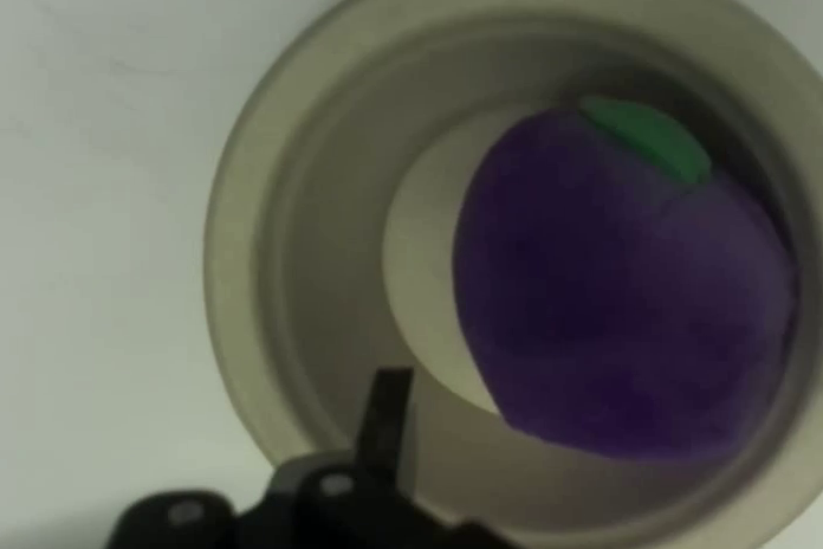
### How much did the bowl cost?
I can't tell what the bowl cost from this photo.

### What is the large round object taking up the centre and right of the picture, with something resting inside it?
It is a beige bowl.

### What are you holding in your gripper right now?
I don't appear to be holding anything in my gripper.

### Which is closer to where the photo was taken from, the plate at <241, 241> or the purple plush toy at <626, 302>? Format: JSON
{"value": "purple plush toy"}

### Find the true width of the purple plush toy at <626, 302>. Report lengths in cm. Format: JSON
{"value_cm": 7}

